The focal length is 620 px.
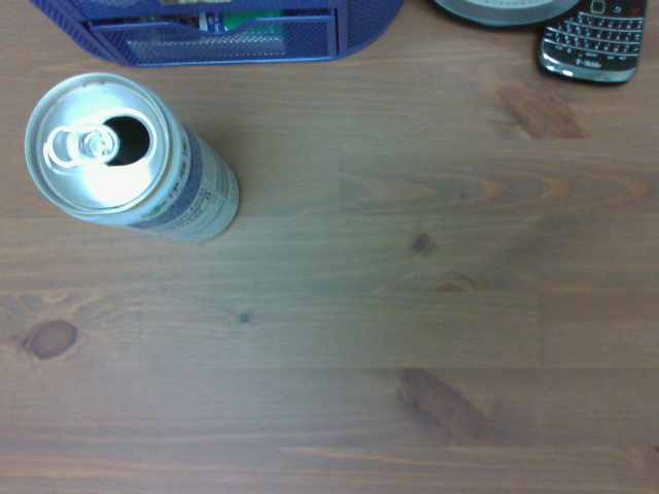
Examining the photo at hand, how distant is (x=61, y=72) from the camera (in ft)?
1.254

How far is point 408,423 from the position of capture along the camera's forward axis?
14.15 inches

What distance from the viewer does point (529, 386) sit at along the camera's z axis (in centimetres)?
35.9

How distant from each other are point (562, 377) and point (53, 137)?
11.45 inches

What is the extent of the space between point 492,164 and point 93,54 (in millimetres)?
245

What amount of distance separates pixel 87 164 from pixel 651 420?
1.066 ft

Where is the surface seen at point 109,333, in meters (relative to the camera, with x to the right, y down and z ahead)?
(-0.129, 0.050, 0.369)

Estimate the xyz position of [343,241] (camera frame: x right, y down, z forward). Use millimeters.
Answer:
(8, -4, 368)

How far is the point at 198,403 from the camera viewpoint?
1.195 feet

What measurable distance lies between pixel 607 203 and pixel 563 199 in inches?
0.97

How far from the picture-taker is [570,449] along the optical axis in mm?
355

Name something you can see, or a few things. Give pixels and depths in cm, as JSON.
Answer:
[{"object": "can", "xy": [129, 160], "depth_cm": 22.9}]

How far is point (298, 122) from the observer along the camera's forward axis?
37.4 centimetres

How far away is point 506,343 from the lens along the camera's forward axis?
0.361m

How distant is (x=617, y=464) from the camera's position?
35.4cm
